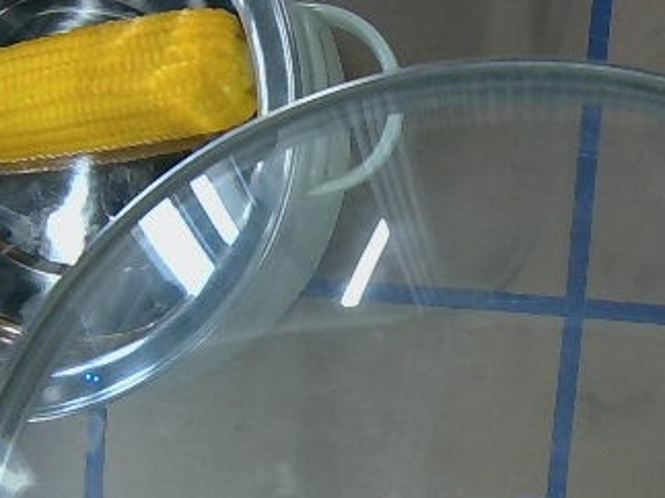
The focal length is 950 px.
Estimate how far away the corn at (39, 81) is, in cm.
39.1
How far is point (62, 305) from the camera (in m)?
0.20
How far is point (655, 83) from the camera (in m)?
0.20
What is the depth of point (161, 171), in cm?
44.0
